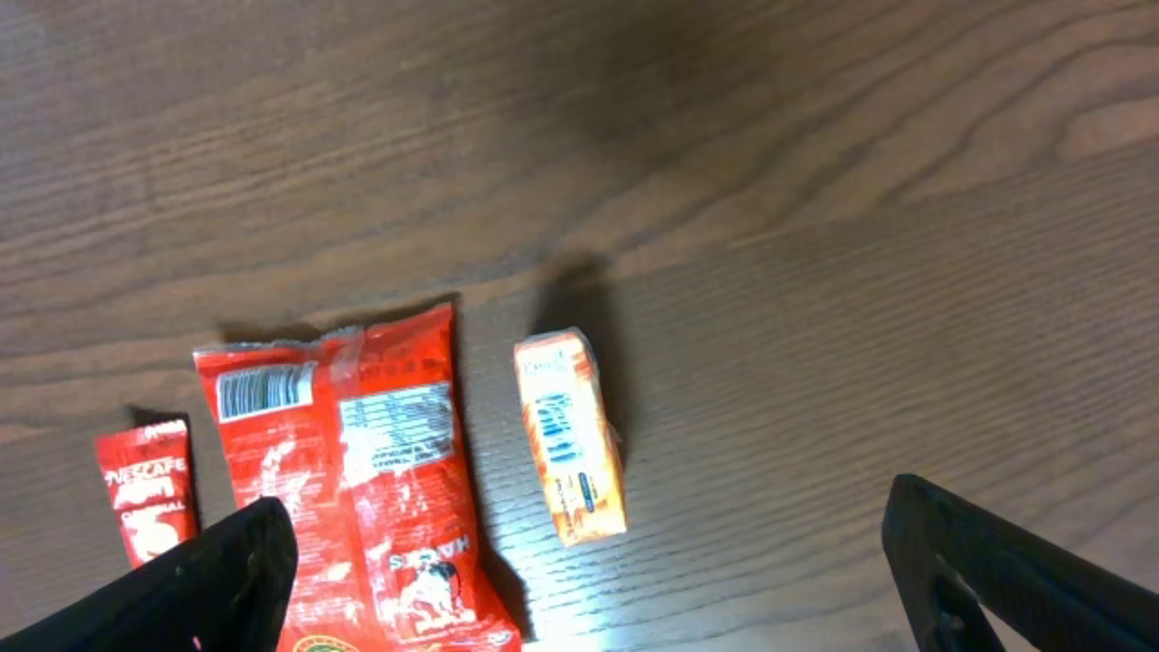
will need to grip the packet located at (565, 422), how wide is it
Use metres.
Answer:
Around 0.028 metres across.
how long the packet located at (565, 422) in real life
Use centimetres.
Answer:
I make the packet located at (565, 422) about 7.6 centimetres.
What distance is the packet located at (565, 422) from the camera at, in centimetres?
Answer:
It's roughly 20.8 centimetres from the lens.
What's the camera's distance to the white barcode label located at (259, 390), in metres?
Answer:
I'd estimate 0.235 metres.
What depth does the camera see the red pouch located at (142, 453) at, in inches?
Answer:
I'd estimate 10.2 inches.
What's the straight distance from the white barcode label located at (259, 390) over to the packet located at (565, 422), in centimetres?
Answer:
About 12.7 centimetres, straight-line.
